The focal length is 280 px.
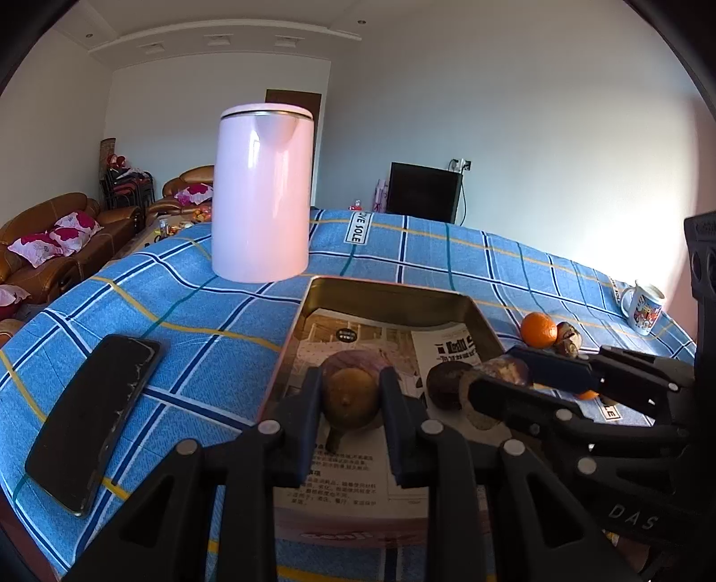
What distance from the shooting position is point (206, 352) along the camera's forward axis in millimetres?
197

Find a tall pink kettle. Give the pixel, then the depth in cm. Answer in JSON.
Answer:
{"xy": [261, 193], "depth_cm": 27.9}

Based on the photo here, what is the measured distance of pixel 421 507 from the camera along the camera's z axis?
0.372ft

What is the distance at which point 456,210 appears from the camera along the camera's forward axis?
1711 mm

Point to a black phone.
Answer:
(95,421)

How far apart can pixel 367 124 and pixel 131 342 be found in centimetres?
320.6

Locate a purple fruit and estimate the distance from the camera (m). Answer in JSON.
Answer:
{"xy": [358, 361], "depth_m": 0.142}

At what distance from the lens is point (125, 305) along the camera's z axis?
21.0 cm

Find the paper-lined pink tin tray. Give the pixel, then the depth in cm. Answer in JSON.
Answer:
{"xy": [394, 296], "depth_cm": 25.1}

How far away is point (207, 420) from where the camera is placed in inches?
5.66

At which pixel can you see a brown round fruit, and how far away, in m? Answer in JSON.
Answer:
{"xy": [348, 396], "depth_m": 0.105}

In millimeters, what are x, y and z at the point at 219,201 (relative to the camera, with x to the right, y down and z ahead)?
(-156, -126, 283)

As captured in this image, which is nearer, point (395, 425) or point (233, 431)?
point (395, 425)

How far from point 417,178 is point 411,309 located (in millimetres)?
1841

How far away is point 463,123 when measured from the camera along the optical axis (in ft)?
4.827

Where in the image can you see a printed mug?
(645, 305)

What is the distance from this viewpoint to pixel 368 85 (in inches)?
94.23

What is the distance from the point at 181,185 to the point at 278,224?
3.635 metres

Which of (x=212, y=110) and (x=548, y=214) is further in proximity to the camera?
(x=212, y=110)

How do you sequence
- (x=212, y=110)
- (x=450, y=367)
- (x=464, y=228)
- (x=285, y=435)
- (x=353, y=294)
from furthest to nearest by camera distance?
(x=212, y=110), (x=464, y=228), (x=353, y=294), (x=450, y=367), (x=285, y=435)

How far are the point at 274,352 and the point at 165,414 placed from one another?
0.325 ft

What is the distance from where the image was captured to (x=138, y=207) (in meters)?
2.451

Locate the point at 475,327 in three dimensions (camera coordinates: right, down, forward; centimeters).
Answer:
(11.0, 1.8, 22.3)
